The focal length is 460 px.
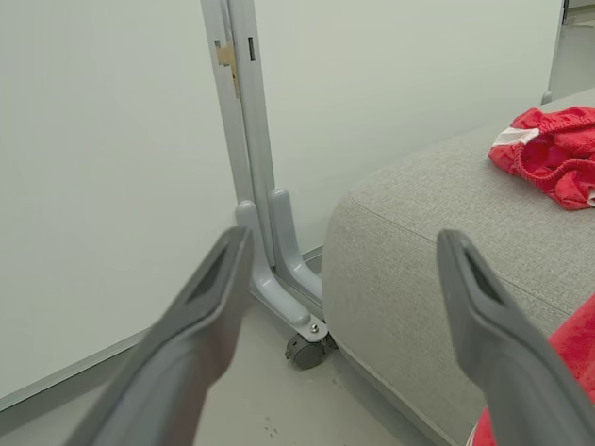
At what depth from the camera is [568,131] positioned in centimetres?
46.1

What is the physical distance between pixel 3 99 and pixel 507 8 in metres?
1.03

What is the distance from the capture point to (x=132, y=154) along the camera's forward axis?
0.67 meters

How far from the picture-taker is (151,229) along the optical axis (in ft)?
2.40

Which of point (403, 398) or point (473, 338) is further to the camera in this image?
point (403, 398)

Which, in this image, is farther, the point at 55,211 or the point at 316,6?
the point at 316,6

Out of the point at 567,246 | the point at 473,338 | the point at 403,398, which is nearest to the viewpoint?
the point at 473,338

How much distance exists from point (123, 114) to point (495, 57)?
875 millimetres

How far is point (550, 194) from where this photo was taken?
18.37 inches

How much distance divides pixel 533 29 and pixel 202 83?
0.91m

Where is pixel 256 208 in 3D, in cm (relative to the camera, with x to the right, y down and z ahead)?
(-7.1, -2.6, 83.3)

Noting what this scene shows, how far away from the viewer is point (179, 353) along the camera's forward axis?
74mm

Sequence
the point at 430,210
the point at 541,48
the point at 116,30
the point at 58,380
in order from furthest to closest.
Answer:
the point at 541,48 → the point at 58,380 → the point at 116,30 → the point at 430,210

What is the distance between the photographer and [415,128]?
3.283ft

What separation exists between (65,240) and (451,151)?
1.792 ft

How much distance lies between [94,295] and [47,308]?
0.209 ft

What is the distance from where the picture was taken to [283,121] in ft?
2.62

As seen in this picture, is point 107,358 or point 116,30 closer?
point 116,30

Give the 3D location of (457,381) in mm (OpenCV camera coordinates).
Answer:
(163, 161, 456)

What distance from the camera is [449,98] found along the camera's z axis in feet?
3.39

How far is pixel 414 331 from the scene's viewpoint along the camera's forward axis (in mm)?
494

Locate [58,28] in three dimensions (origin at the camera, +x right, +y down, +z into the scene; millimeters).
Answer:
(-287, -235, 570)

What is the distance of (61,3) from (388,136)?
0.62 metres
